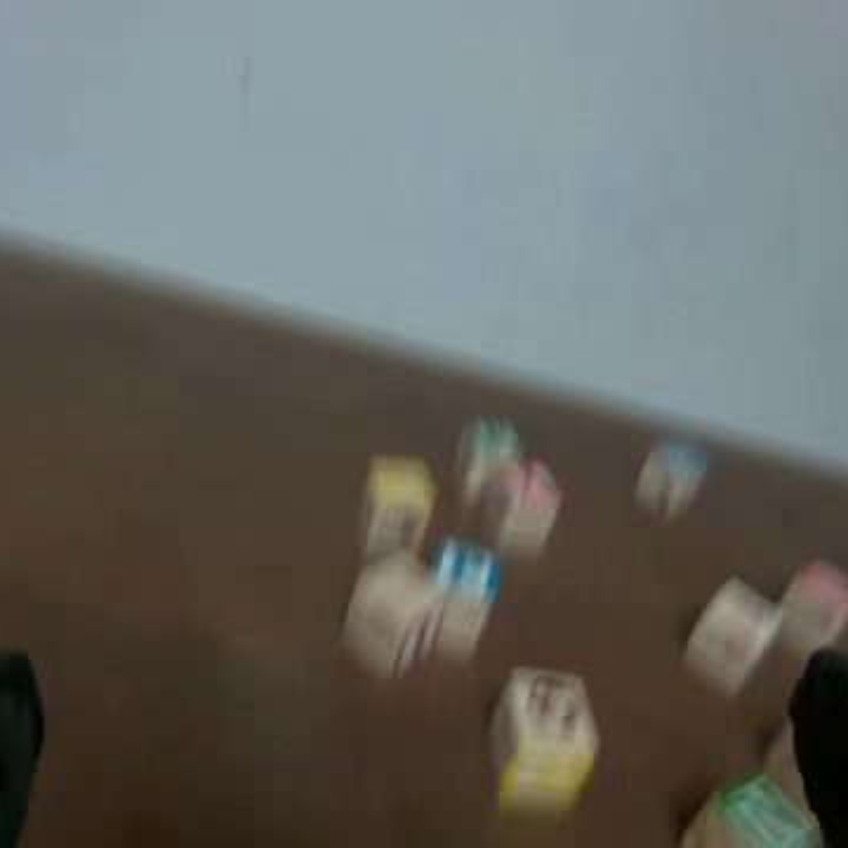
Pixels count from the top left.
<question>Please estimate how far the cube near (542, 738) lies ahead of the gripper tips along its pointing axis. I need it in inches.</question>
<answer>5.1 in</answer>
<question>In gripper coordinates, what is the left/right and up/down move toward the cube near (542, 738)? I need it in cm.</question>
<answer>right 4.9 cm, then down 15.2 cm</answer>
